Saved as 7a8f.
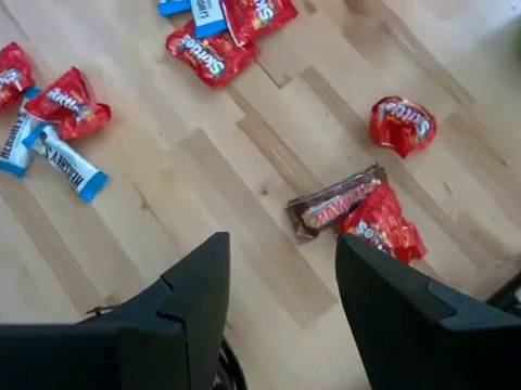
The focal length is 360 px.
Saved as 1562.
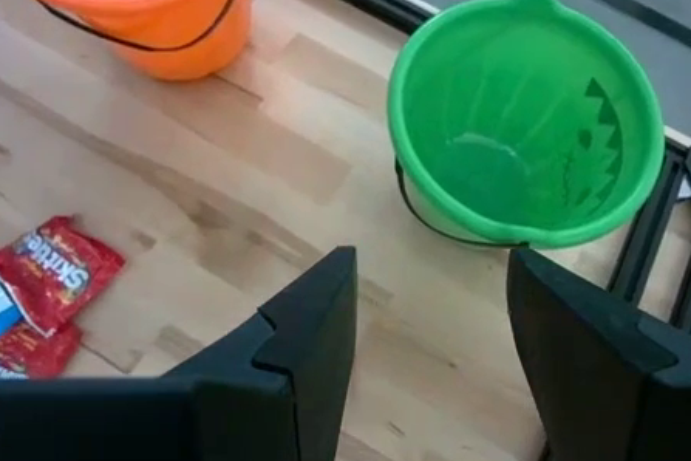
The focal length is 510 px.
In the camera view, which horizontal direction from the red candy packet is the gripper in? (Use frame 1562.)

right

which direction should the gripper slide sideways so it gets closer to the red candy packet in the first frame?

left

